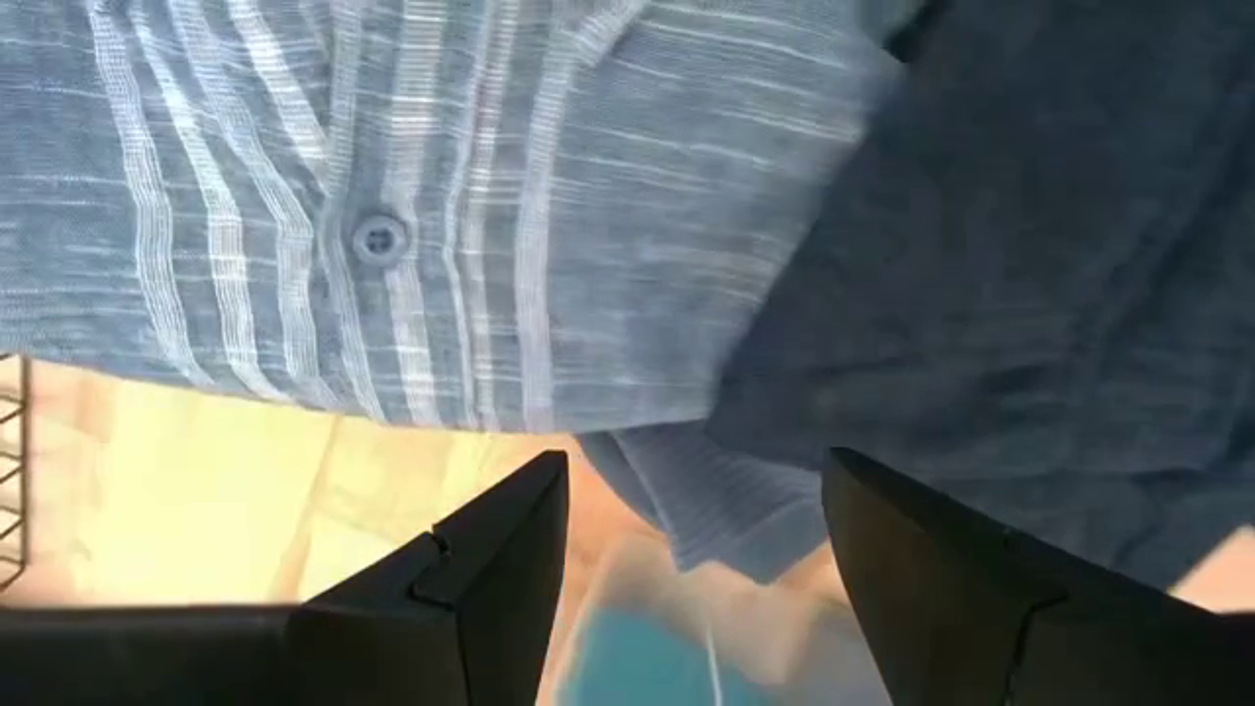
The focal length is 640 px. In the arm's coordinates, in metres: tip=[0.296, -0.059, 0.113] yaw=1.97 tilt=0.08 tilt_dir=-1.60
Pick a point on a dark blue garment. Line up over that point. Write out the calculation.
Dark blue garment: at (1061, 275)
Where the gripper would land: (689, 361)
Gap right in the image ≈ 0.072 m
Gap up in the image ≈ 0.030 m
Image right, in the arm's axes = (cos(yaw), sin(yaw)) = (cos(1.97), sin(1.97)) = (-0.389, 0.921)
Image up, in the arm's axes = (-sin(yaw), cos(yaw)) = (-0.921, -0.389)
Move = gap right * image right + gap up * image up = 0.072 * (-0.389, 0.921) + 0.030 * (-0.921, -0.389) = (-0.056, 0.055) m
Target = tip + move = (0.296, -0.059) + (-0.056, 0.055) = (0.240, -0.004) m
Distance to move = sqrt((-0.056)^2 + 0.055^2) = 0.078 m
Lined up already (within 0.02 m)? 0.078 >= 0.02, so no
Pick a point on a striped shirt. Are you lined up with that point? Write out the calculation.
Striped shirt: at (393, 197)
Where the gripper would land: (689, 361)
Gap right in the image ≈ -0.070 m
Gap up in the image ≈ 0.043 m
Image right, in the arm's axes = (cos(yaw), sin(yaw)) = (cos(1.97), sin(1.97)) = (-0.389, 0.921)
Image up, in the arm's axes = (-sin(yaw), cos(yaw)) = (-0.921, -0.389)
Move = gap right * image right + gap up * image up = -0.070 * (-0.389, 0.921) + 0.043 * (-0.921, -0.389) = (-0.012, -0.081) m
Target = tip + move = (0.296, -0.059) + (-0.012, -0.081) = (0.284, -0.140) m
Distance to move = sqrt((-0.012)^2 + (-0.081)^2) = 0.082 m
Lined up (within 0.02 m)? 0.082 >= 0.02, so no
